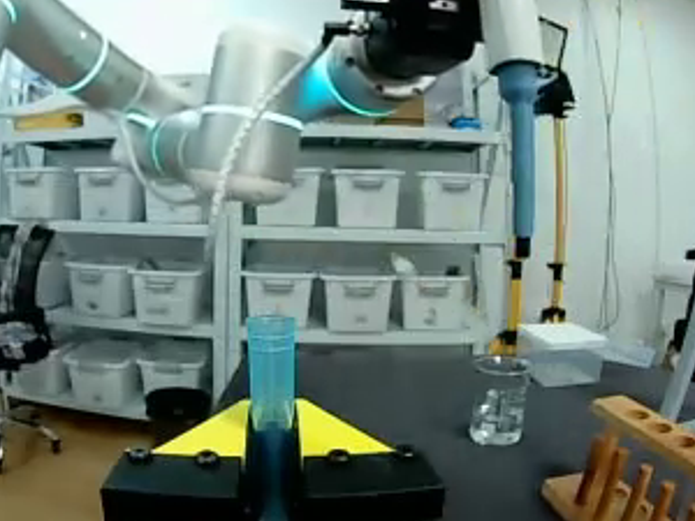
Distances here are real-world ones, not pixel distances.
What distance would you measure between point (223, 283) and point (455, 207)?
1002mm

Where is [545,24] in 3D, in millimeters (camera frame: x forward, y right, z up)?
(1707, 837, 928)

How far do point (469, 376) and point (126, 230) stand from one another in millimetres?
1653

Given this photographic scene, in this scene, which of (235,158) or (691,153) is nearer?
(235,158)

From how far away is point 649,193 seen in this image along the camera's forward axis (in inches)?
100.89

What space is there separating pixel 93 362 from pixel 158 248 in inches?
25.70

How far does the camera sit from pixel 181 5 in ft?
7.714

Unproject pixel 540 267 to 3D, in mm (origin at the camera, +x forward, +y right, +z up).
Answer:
(2492, 1045, -48)

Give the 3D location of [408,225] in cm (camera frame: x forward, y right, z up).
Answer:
(219.9, 27.9, 15.5)

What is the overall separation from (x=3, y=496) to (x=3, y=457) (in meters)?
0.314

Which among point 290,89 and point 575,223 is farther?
point 575,223

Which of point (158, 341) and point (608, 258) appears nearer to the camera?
point (158, 341)

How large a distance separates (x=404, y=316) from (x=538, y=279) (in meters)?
0.933

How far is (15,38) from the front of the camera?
17.42 inches

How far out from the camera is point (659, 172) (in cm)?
256.2

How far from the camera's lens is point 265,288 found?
195.6 centimetres

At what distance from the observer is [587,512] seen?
11.97 inches

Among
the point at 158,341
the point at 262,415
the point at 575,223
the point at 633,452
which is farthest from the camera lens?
the point at 575,223

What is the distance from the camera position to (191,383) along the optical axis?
1.995m

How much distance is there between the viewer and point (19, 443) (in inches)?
64.37

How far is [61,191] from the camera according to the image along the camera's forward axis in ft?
6.196

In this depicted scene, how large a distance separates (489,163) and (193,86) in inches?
55.44

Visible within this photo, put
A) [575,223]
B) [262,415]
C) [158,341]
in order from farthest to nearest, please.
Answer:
[575,223]
[158,341]
[262,415]
